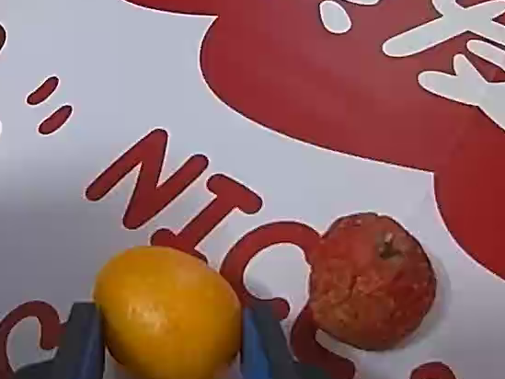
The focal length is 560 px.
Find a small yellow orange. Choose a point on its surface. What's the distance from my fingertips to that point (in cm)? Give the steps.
Where the fingertips would meet: at (176, 327), depth ≈ 12.9 cm
Small yellow orange: at (171, 317), depth ≈ 11.6 cm
Forward = object depth - fingertip depth = 11.6 - 12.9 = -1.3 cm
Right of the fingertips ≈ -0.1 cm
Down from the fingertips ≈ -0.6 cm
Total distance = √(forward² + right² + down²) = √((-1.3)² + (-0.1)² + (-0.6)²) = 1.4 cm
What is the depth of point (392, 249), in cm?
12.0
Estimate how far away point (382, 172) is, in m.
0.162
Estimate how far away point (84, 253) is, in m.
0.157
